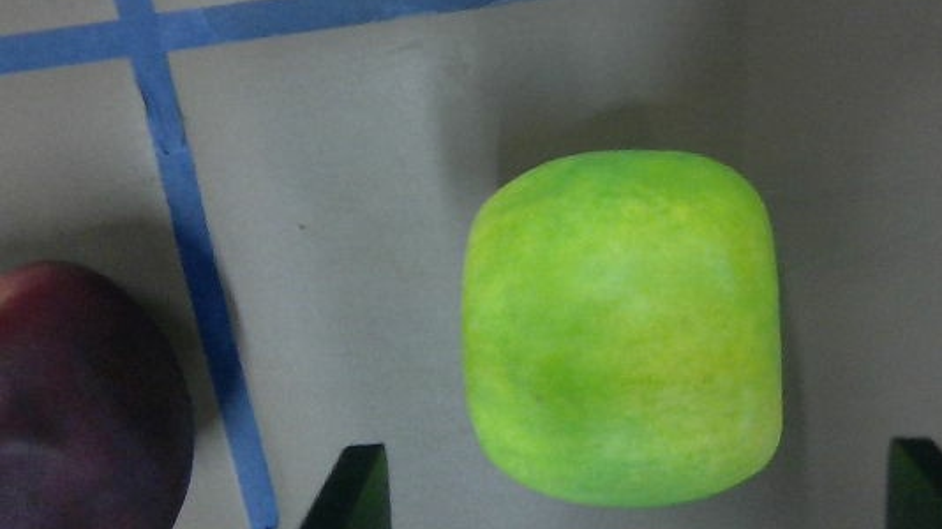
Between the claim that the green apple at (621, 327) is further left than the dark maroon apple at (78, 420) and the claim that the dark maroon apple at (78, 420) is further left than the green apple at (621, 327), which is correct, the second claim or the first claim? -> the second claim
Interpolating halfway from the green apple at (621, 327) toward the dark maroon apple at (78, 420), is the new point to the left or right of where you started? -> left
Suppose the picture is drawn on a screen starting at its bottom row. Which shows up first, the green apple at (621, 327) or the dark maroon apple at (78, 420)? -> the dark maroon apple
